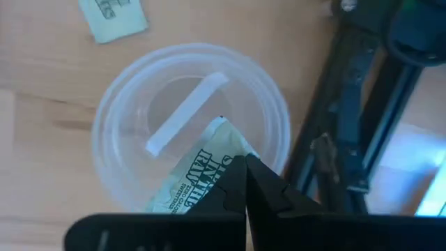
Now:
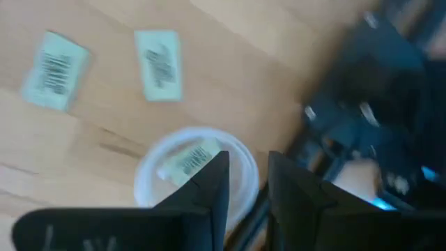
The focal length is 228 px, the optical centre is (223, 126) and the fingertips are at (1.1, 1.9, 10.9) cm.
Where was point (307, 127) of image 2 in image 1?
[347, 27]
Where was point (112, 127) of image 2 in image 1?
[58, 93]
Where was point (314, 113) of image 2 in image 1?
[353, 4]
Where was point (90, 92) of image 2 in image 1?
[12, 46]
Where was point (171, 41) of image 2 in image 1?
out of view
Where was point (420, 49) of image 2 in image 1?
out of view
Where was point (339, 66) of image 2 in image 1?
out of view
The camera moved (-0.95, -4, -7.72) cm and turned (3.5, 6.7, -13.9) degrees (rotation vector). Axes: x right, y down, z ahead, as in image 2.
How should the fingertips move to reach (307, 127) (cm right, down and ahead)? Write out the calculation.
In image 1: (347, 27)
Lens distortion: small
Without the rotation = (347, 27) rotated by (-3.5, -6.7, 13.9) degrees = (329, 75)
Disparity in y = 75 - 127 = -52 px
Pixels from centre = 75 - 126 = -51 px
Depth = (focal length * move down - pixels from centre * move ahead) / disparity = (228 * (-4) - (-51) * (-7.72)) / (-52) = (-912 - 393.72) / (-52) = -1305.72 / (-52) = 25.1 cm
Right of the camera = (x - centre x) * depth / focal length = (307 - 223) * 25.1 / 228 = 9.2 cm
Down from the camera = (y - centre y) * depth / focal length = (127 - 126) * 25.1 / 228 = 0.1 cm
From the fingertips = (right, down, depth) - fingertips = (9.2, 0.1, 25.1) - (1.1, 1.9, 10.9) = (8.1, -1.8, 14.2) cm
Would closing now pinch that exact spot? no
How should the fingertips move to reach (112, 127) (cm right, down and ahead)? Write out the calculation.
In image 1: (58, 93)
Lens distortion: small
Without the rotation = (58, 93) rotated by (-3.5, -6.7, 13.9) degrees = (29, 59)
Disparity in x = 29 - 112 = -83 px
Pixels from centre = 29 - 223 = -194 px
Depth = (focal length * move right - pixels from centre * move ahead) / disparity = (228 * (-0.95) - (-194) * (-7.72)) / (-83) = (-216.6 - 1497.68) / (-83) = -1714.28 / (-83) = 20.7 cm
Right of the camera = (x - centre x) * depth / focal length = (112 - 223) * 20.7 / 228 = -10.1 cm
Down from the camera = (y - centre y) * depth / focal length = (127 - 126) * 20.7 / 228 = 0.1 cm
From the fingertips = (right, down, depth) - fingertips = (-10.1, 0.1, 20.7) - (1.1, 1.9, 10.9) = (-11.2, -1.8, 9.8) cm
Would closing now pinch that exact spot? no
